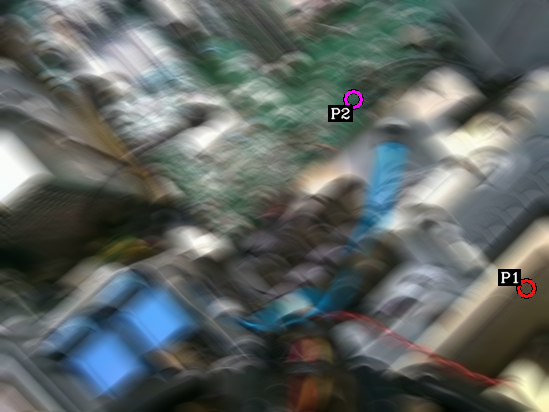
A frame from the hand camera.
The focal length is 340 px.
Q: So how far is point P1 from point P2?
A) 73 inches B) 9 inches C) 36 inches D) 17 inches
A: B)
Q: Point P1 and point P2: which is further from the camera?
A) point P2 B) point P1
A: A)
